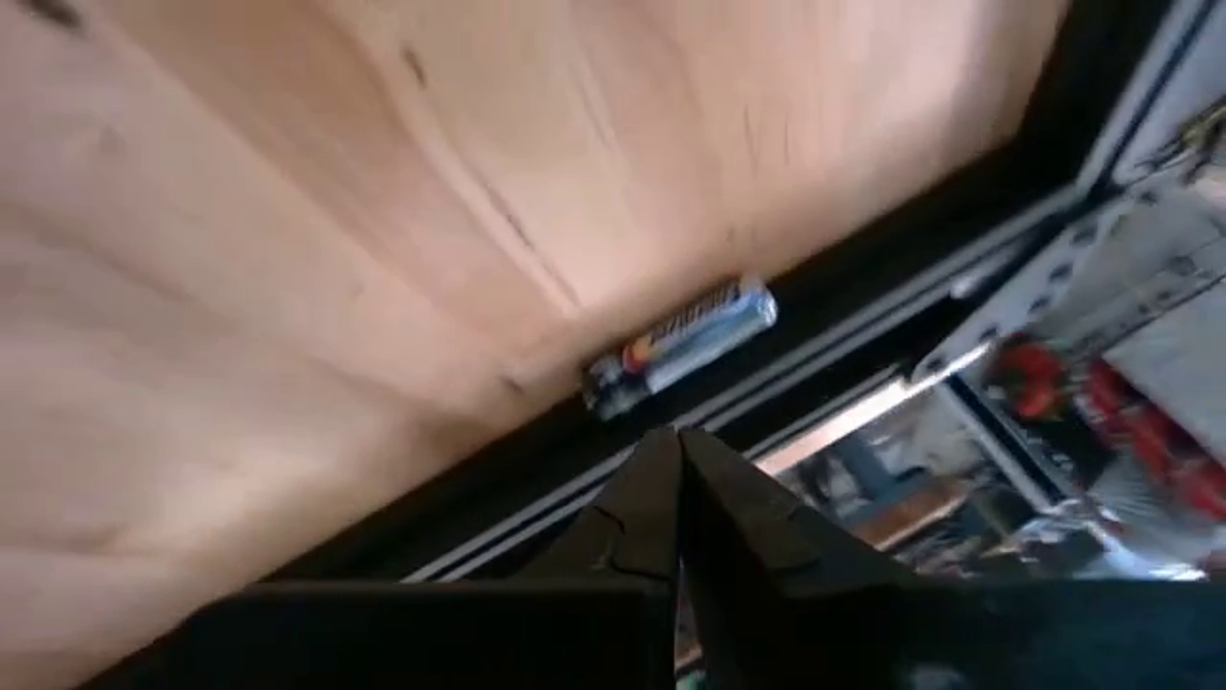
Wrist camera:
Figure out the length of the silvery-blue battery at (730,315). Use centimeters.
About 5 centimeters
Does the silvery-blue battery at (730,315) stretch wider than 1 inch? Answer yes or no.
No
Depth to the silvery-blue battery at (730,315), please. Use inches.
About 6 inches
